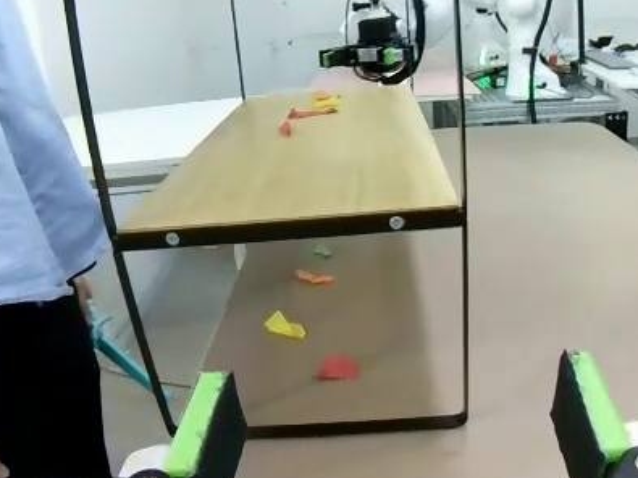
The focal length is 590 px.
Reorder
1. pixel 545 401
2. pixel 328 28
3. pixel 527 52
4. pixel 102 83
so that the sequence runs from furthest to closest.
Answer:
pixel 328 28
pixel 102 83
pixel 527 52
pixel 545 401

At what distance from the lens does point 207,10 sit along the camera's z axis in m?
3.316

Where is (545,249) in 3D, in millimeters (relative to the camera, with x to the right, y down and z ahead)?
(243, 13, 599)

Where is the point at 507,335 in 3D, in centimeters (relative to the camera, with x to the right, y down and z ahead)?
(15.8, 8.3, 47.3)

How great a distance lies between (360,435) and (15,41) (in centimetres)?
50.5

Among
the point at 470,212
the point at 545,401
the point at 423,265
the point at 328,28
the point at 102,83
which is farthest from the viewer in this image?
the point at 328,28

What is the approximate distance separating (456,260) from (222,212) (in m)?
0.331

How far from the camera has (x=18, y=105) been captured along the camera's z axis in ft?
1.761

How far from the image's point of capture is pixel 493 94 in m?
2.100

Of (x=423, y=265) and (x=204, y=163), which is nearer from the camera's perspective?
(x=204, y=163)

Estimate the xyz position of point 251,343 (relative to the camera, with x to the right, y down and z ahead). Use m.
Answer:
(-0.059, 0.091, 0.501)

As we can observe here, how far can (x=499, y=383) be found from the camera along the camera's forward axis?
1.363 feet

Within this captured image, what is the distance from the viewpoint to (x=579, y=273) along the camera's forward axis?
0.547m

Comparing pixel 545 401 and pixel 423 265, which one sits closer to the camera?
pixel 545 401

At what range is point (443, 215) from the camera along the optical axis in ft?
1.030

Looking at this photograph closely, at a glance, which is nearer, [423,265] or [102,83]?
[423,265]

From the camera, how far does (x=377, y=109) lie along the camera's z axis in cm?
55.8

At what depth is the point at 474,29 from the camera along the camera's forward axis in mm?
2609

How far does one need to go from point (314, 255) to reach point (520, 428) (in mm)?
328

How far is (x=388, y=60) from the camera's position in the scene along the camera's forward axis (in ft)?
2.905

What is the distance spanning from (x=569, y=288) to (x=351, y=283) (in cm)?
21.4

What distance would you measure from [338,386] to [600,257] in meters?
0.323

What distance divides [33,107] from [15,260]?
16.9 cm
